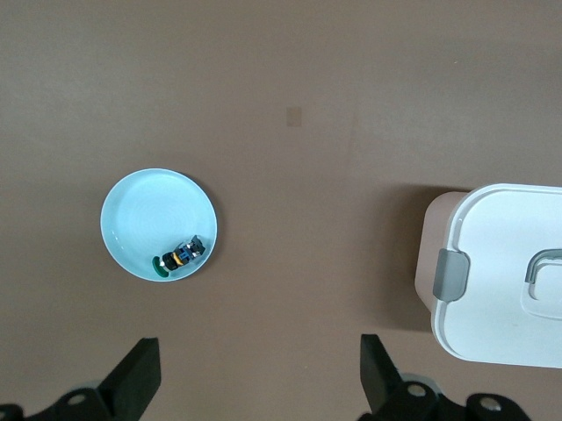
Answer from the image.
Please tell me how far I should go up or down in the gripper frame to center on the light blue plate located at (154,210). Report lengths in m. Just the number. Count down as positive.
-0.035
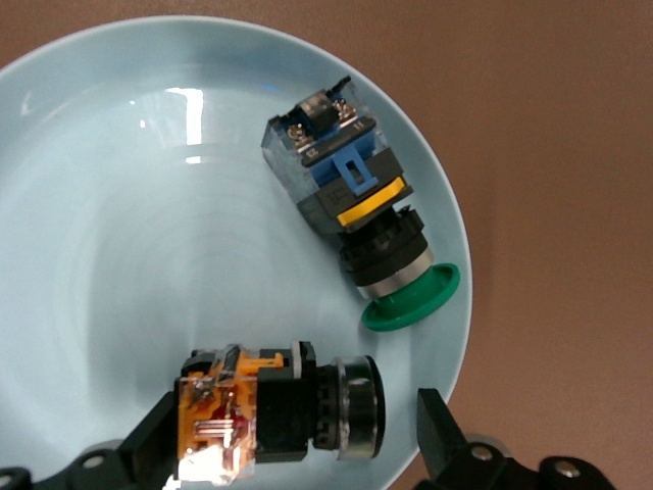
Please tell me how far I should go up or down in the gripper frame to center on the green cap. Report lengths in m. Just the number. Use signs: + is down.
-0.046
